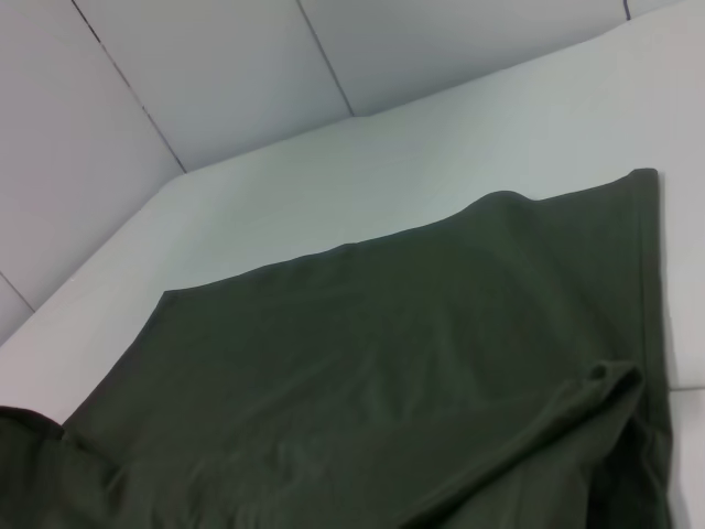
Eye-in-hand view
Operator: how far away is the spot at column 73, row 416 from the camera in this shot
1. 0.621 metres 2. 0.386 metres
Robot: 1.
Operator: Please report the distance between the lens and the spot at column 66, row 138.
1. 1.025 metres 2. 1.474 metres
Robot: 1.
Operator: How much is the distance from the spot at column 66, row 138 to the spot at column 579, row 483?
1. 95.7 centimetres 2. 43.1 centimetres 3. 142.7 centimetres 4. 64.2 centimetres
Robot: 1.
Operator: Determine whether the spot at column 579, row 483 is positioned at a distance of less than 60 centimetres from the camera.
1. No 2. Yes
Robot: 2.
